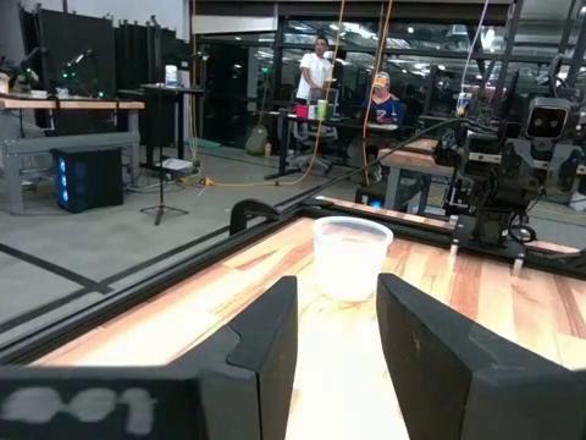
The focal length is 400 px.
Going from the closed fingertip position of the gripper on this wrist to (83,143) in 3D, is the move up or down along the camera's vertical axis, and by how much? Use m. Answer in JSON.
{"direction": "up", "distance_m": 0.602}

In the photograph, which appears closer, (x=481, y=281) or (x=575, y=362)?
(x=575, y=362)

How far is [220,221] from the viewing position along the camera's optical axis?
3.189 m

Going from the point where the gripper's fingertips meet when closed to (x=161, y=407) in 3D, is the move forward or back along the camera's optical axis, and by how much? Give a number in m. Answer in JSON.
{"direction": "back", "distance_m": 0.073}

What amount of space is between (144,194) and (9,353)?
3.567m

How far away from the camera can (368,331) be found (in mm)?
443

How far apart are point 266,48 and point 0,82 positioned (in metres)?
2.884

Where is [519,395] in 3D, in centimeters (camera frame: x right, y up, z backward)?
(2.8, -2.2, -4.8)

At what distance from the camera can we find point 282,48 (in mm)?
4709

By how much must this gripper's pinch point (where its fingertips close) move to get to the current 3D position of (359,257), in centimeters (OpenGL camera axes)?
(6.8, -2.6, -37.3)

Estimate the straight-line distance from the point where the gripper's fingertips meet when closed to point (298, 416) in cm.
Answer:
25.2

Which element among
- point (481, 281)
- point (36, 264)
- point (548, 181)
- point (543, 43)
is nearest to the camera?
point (548, 181)

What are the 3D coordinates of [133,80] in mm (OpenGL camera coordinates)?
(-1392, 1223, -3501)

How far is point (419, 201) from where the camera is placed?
7.708 feet

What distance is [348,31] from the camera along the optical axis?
4.376 meters

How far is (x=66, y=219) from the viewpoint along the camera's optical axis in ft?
9.682

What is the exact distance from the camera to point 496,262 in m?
0.673

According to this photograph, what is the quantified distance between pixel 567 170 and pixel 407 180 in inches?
60.65

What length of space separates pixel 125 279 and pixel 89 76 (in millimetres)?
1829

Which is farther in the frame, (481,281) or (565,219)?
(565,219)

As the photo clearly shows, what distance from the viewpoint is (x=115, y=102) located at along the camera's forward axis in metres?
2.971

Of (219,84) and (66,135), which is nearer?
(66,135)

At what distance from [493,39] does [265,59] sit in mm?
2547

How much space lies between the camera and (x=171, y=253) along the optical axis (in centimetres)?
253.8

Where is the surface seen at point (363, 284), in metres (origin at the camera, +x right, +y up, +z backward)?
(0.089, -0.082, -0.500)

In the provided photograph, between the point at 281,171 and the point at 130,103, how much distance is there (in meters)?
1.789

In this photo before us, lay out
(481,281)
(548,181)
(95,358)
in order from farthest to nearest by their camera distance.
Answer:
(481,281) > (548,181) > (95,358)
